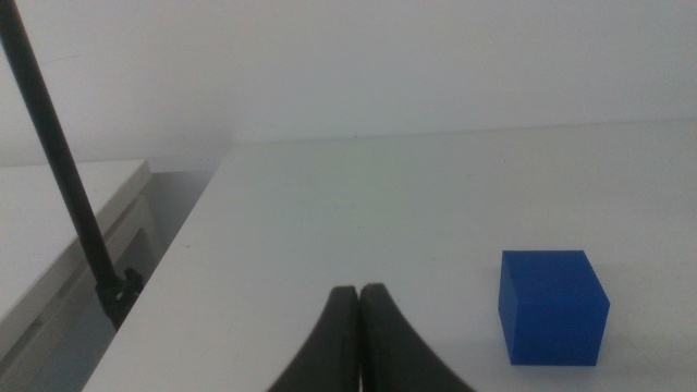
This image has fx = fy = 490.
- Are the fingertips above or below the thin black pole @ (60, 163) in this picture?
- below
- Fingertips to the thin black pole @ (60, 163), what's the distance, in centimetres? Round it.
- 38 cm
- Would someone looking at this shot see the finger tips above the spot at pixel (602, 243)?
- no
